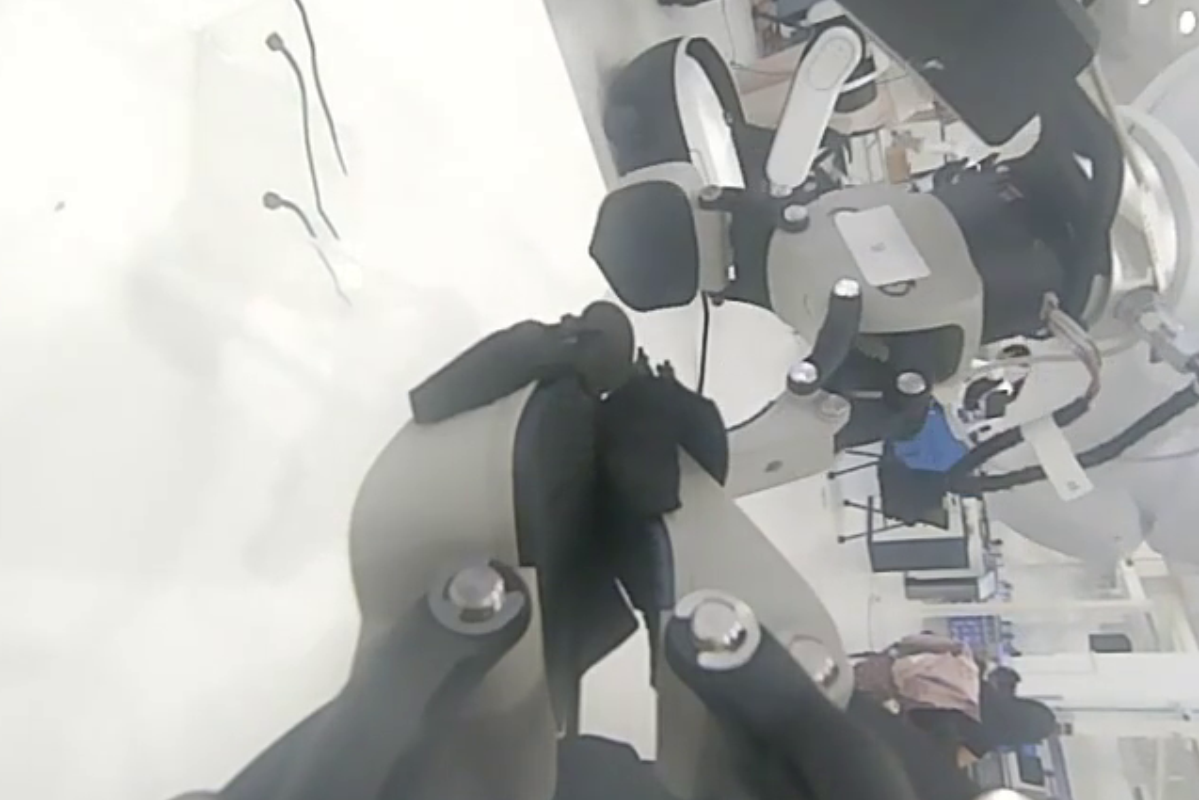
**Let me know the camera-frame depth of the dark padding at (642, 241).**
about 0.312 meters

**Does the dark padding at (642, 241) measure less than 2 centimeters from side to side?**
no

